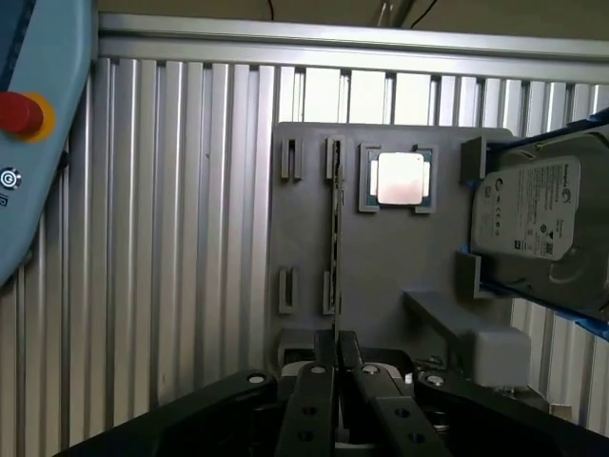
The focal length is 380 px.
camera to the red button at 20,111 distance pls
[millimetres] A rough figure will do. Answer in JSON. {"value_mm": 262}
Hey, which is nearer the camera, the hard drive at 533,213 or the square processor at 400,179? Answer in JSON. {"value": "hard drive"}
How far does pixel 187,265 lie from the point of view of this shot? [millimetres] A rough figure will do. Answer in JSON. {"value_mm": 331}
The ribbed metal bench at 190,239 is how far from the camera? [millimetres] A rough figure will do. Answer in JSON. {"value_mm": 330}
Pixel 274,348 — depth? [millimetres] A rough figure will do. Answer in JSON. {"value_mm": 335}
